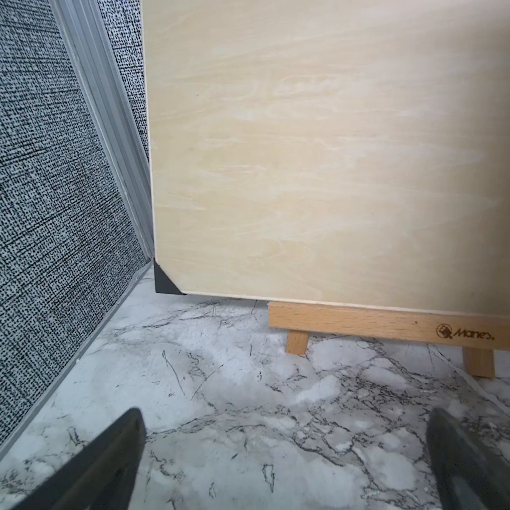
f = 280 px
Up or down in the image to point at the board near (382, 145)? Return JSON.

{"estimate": "up"}

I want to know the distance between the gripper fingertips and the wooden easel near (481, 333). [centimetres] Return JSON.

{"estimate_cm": 18.3}

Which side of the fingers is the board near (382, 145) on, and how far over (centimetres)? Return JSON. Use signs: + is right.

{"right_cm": 7.8}

